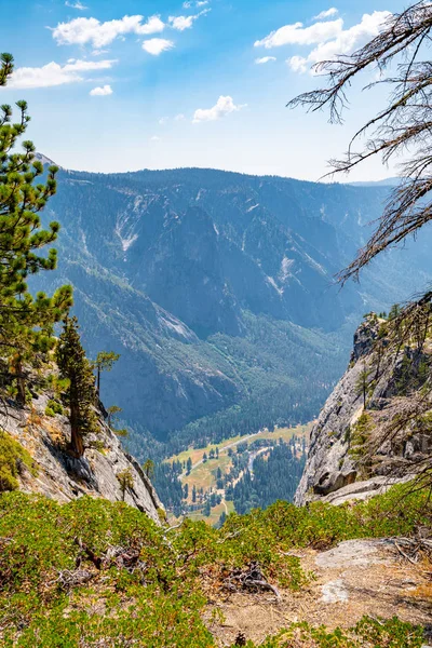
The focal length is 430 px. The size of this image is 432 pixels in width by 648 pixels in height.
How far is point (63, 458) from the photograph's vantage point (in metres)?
36.5

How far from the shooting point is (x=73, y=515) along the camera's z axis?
1416 centimetres

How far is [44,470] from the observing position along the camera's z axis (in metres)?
30.5

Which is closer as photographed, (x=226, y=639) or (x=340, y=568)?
(x=226, y=639)

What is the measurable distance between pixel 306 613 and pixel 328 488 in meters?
41.8

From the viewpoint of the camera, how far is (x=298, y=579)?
1230cm

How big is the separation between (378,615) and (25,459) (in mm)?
23756

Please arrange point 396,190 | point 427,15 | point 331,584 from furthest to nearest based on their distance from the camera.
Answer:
point 331,584 > point 396,190 > point 427,15

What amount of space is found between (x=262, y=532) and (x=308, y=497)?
143ft

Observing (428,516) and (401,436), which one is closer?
(401,436)

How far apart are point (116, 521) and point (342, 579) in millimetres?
7196

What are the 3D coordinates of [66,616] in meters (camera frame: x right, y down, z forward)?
(-3.69, 7.20, 10.61)

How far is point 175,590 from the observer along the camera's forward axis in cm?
1155

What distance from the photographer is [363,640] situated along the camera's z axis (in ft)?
29.7

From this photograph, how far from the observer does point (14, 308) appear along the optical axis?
60.1 ft

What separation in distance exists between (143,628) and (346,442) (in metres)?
68.9

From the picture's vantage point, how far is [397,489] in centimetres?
2191

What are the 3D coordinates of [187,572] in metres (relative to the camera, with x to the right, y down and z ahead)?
(-0.84, 7.27, 12.57)

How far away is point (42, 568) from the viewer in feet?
39.2

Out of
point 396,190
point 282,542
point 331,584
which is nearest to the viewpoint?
point 396,190

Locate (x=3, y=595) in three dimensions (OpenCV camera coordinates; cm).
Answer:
(-551, 705, 1117)

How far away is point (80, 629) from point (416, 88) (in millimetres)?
13495

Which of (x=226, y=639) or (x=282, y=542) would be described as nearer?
(x=226, y=639)
